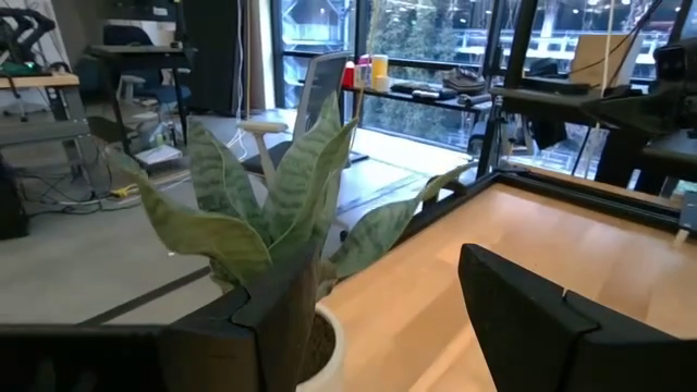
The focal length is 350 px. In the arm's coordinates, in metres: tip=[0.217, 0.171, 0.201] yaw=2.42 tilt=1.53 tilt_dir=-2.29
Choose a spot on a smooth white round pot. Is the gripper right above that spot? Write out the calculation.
Smooth white round pot: pixel (330, 374)
Where the gripper would land: below the picture
Gap right in the picture ≈ -0.016 m
Gap up in the picture ≈ 0.076 m
Picture right, in the arm's axes = (cos(yaw), sin(yaw)) = (cos(2.42), sin(2.42)) = (-0.751, 0.661)
Picture up, in the arm's axes = (-sin(yaw), cos(yaw)) = (-0.661, -0.751)
Move = gap right × picture right + gap up × picture up = -0.016 × (-0.751, 0.661) + 0.076 × (-0.661, -0.751) = (-0.038, -0.068) m
New position = tip + move = (0.217, 0.171) + (-0.038, -0.068) = (0.179, 0.103) m
Length of the move = √((-0.038)² + (-0.068)²) = 0.078 m
Lined up (within 0.02 m)? 0.078 ≥ 0.02, so no
